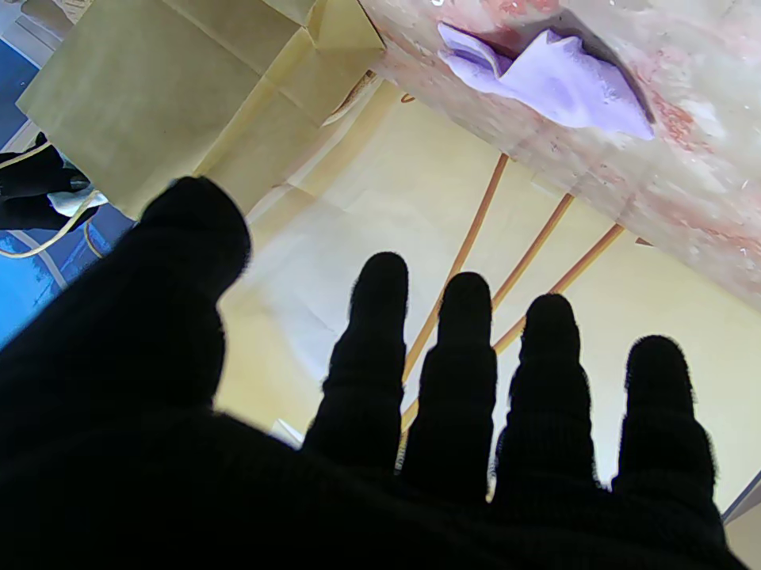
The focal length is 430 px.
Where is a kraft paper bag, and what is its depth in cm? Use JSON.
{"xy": [185, 88], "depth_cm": 36.8}
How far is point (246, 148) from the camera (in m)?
0.41
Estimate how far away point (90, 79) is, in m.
0.39
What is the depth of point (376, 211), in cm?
59.5
